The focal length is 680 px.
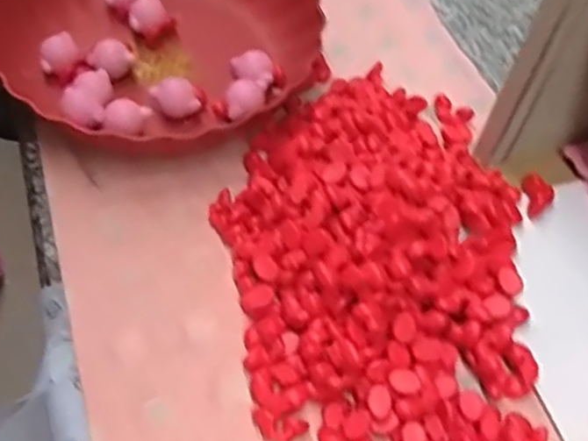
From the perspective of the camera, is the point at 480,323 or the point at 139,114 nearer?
the point at 480,323

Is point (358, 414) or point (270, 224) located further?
point (270, 224)

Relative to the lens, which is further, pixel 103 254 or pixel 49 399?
pixel 103 254

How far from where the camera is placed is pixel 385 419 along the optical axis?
1.224ft

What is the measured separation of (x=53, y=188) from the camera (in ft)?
1.536

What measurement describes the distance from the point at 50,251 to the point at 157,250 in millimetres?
69

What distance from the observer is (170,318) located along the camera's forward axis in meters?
0.405

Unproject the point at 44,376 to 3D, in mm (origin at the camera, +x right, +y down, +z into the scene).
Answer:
(-145, 91, 384)

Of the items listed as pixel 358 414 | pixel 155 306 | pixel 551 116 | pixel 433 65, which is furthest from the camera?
pixel 433 65

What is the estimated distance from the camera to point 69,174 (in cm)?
47.9

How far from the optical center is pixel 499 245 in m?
0.436

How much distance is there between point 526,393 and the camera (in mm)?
400

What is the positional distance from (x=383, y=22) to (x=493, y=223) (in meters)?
0.234

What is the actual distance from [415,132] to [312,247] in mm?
141

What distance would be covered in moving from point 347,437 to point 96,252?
0.202 meters

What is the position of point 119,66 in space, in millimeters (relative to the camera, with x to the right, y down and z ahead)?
(-132, -116, 506)

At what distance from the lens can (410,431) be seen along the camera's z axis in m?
0.373

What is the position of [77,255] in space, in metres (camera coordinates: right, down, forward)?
(-0.143, 0.023, 0.440)

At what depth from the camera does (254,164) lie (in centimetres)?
47.5

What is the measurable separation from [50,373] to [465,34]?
428 mm

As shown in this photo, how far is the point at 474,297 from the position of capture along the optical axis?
1.324ft

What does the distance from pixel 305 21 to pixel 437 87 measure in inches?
4.56

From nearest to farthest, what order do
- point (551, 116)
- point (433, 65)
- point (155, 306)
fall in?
point (155, 306) → point (551, 116) → point (433, 65)
